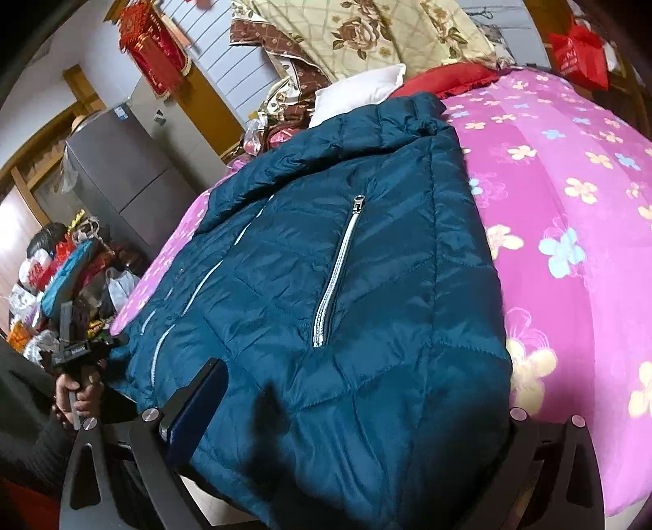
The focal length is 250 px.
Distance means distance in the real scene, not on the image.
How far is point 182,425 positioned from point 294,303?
11.3 centimetres

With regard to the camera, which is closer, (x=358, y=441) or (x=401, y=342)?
(x=358, y=441)

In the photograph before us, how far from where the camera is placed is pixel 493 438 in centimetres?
5.9

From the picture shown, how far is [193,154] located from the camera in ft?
4.972

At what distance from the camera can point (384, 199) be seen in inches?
7.99

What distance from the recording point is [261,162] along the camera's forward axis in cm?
39.0

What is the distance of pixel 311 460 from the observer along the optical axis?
0.293ft

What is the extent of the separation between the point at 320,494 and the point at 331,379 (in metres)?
0.054

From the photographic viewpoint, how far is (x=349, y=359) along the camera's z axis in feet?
0.375

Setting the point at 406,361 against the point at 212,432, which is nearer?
the point at 406,361

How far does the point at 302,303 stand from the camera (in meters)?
0.167

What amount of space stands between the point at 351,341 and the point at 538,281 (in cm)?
11.5

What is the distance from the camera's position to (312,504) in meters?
0.076

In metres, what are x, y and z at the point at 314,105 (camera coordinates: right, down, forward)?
(-0.059, -0.790, 0.871)

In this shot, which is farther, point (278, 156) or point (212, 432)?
point (278, 156)

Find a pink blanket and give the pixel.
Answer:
(571,212)

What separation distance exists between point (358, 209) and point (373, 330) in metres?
0.137

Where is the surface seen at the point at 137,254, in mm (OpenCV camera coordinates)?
(-1207, -218, 1244)
